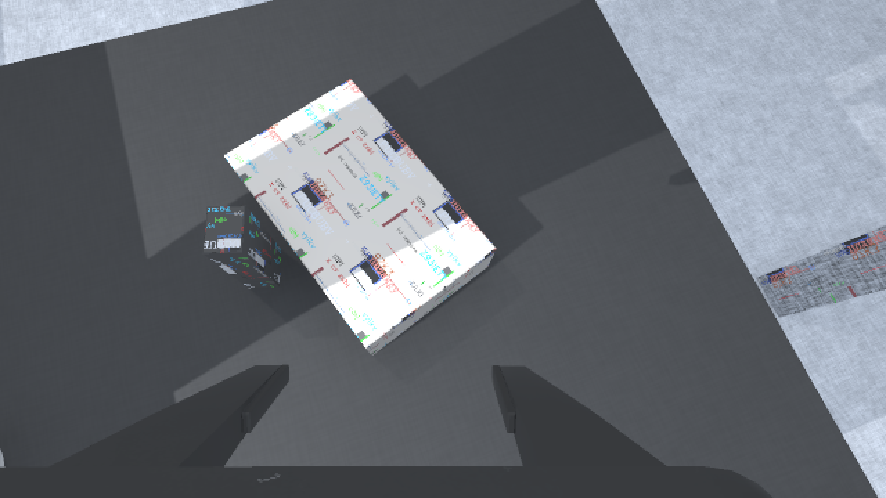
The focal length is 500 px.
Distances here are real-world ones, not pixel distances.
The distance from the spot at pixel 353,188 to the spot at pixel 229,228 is 9 centimetres.
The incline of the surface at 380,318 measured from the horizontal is 0°.
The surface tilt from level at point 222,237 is 0°.
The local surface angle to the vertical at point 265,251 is 0°.
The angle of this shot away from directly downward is 19°.
